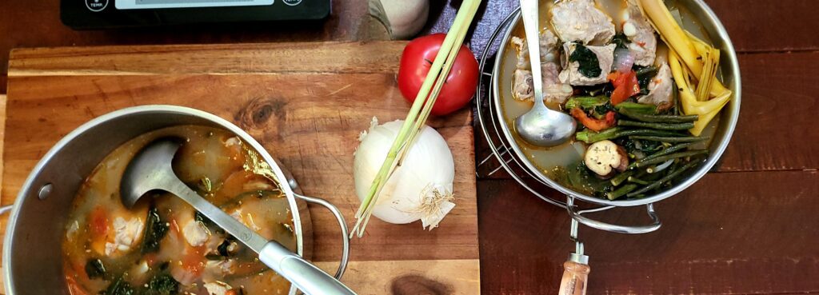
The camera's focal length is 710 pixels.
40mm wide hole, the red tomato at (421,66) pass or not
No.
what length is the pot handle loop at (612,226)
I'd guess 75mm.
What's the depth to the pot handle loop at (612,226)?
The pot handle loop at (612,226) sits about 539mm away.
50mm: is the white onion at (408,177) wider than that?
Yes.
In this picture, how far from the camera is the red tomato at (421,66)?
Roughly 555mm from the viewpoint.
How far from the camera would you say the white onion at (408,177) is?
Looks like 550mm.
